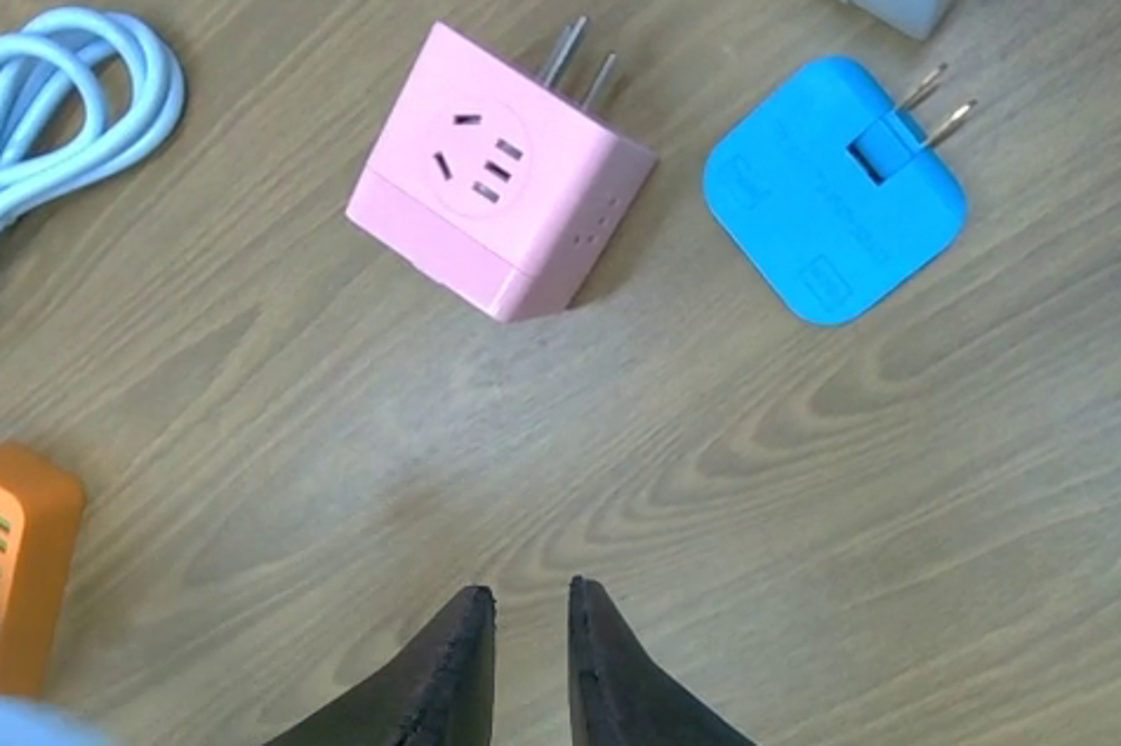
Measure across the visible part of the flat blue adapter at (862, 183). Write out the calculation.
Physical size ~ 6.4 cm
Opposite edges: (784, 86), (927, 264)
Size in pixels = sqrt((927 - 784)**2 + (264 - 86)**2) = 228 px
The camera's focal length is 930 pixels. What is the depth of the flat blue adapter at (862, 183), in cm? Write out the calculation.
Depth = focal length * physical size / size in pixels = 930 * 6.4 / 228 = 26.1 cm
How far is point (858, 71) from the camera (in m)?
0.257
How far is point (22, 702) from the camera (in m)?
0.416
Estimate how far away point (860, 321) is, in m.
0.285
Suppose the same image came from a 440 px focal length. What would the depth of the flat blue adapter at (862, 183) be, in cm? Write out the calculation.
Depth = focal length * physical size / size in pixels = 440 * 6.4 / 228 = 12.4 cm
